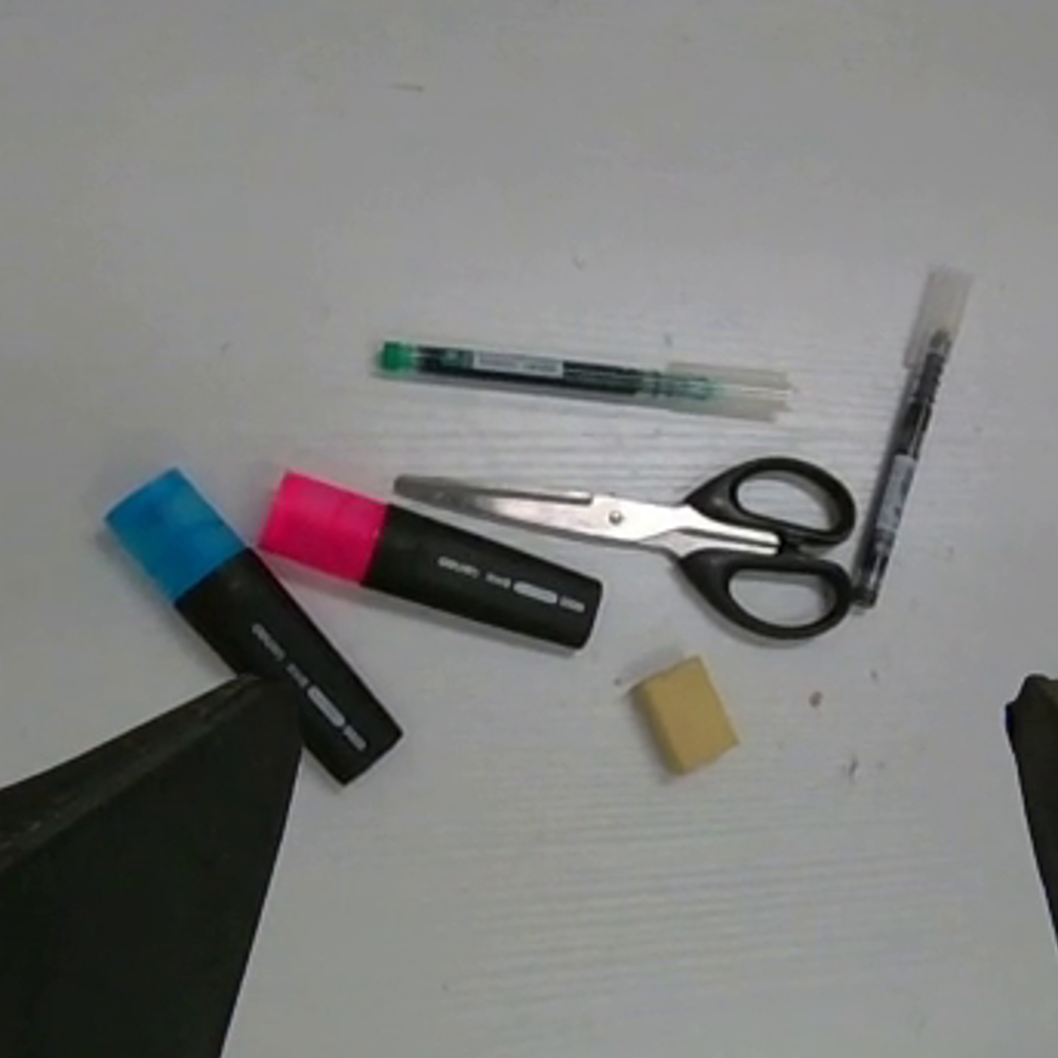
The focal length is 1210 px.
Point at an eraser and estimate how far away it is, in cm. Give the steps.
Location: (681, 705)
Edge pixels: (664, 671), (709, 762)
Span in the image = √((709 - 664)² + (762 - 671)²) = 102 px
Actual span ≈ 3.3 cm
Depth = focal length · actual span / span in the image = 1210 · 3.3 / 102 = 39.1 cm
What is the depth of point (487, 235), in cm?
40.9
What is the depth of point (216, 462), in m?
0.37
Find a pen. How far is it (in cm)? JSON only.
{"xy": [942, 309], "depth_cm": 46.4}
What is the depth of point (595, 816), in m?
0.38
